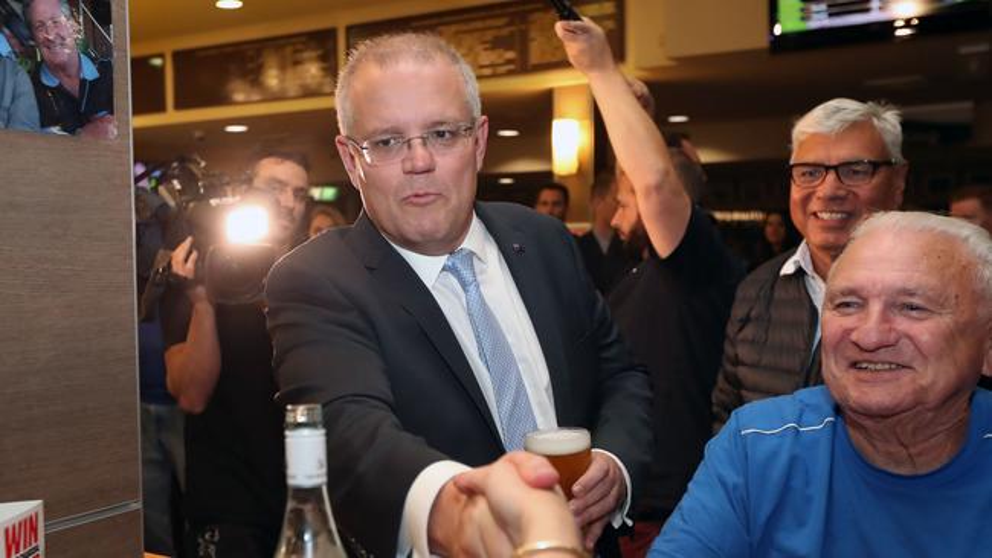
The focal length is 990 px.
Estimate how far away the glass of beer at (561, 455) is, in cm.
114.6
